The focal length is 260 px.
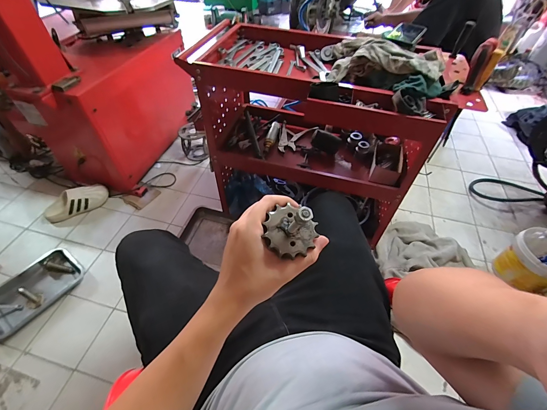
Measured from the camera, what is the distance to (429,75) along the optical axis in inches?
21.90

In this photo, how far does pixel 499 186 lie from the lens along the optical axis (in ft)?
4.289

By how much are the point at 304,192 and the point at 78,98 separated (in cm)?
90.1

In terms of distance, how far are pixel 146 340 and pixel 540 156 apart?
147.5 centimetres

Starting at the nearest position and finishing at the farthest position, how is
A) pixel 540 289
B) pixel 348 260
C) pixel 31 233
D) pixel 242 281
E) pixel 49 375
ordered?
pixel 242 281, pixel 348 260, pixel 49 375, pixel 540 289, pixel 31 233

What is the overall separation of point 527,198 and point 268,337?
1475mm

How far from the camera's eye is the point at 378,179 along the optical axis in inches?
34.72

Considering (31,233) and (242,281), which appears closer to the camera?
(242,281)

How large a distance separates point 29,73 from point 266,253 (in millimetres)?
1080

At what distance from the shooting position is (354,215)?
0.634 meters

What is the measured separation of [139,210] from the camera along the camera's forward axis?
121.9 centimetres

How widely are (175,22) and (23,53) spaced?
0.622 meters

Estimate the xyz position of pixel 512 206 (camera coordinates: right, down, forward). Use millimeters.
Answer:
(1122, 9, 1237)

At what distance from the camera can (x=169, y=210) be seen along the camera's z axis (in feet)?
4.017

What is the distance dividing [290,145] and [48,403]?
1.108 m

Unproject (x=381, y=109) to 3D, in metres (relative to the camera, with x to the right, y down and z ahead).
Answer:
(0.240, -0.213, 0.586)

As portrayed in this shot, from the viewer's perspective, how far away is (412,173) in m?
0.765

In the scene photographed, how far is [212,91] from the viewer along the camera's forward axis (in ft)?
2.658

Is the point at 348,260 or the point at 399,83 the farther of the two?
the point at 399,83

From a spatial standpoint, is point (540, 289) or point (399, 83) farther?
point (540, 289)

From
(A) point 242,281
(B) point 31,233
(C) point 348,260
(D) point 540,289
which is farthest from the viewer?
(B) point 31,233

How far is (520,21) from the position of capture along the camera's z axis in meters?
1.562

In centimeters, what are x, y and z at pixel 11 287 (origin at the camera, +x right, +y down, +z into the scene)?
(-95.5, 30.3, 96.2)
